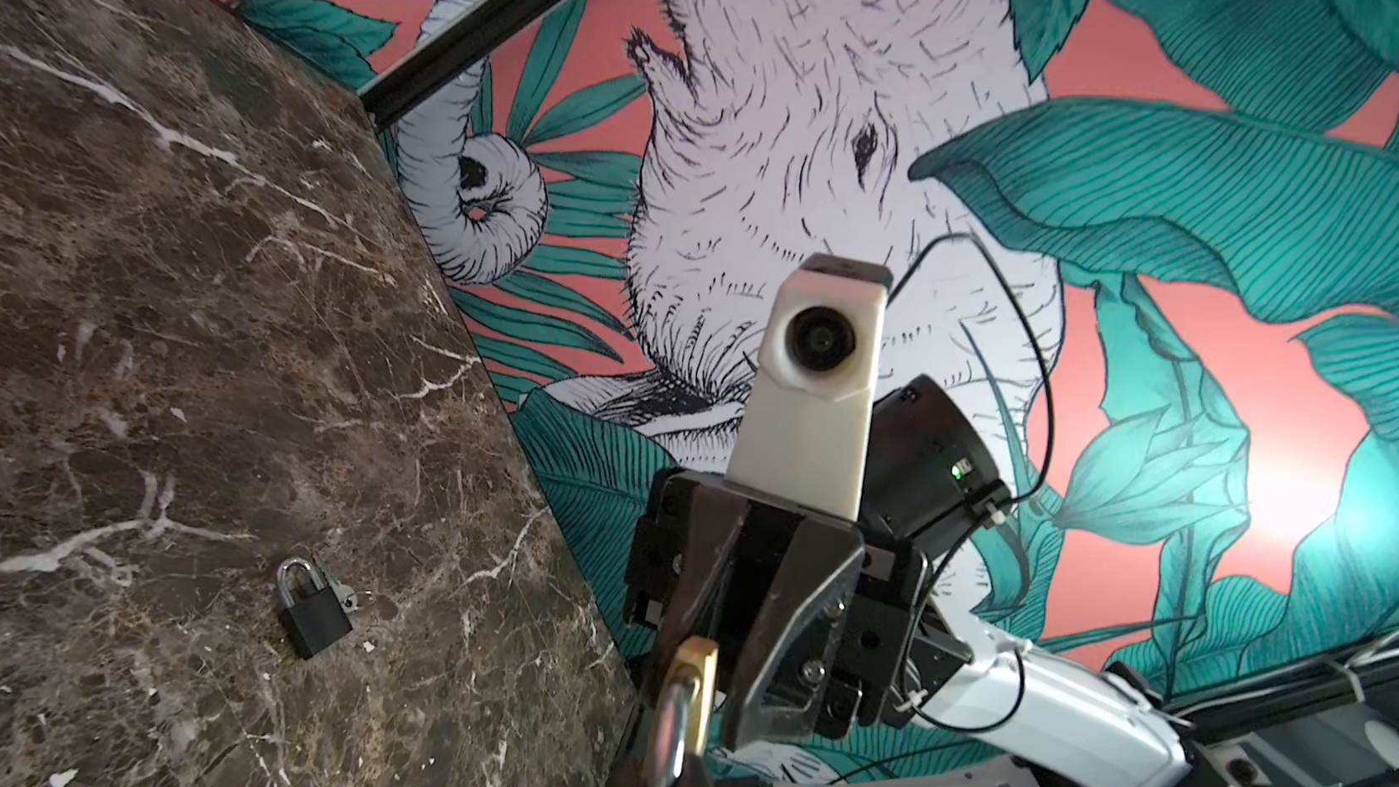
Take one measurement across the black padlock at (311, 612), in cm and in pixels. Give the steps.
Actual span ≈ 5.3 cm
Edge pixels: (284, 561), (329, 645)
Span in the image = sqrt((329 - 284)^2 + (645 - 561)^2) = 95 px
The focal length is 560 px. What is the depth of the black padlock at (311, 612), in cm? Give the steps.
Depth = focal length * actual span / span in the image = 560 * 5.3 / 95 = 31.2 cm
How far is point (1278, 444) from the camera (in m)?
0.592
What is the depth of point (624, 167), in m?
0.666
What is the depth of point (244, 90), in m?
0.448
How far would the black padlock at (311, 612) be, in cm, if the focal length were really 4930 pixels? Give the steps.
Depth = focal length * actual span / span in the image = 4930 * 5.3 / 95 = 275.0 cm
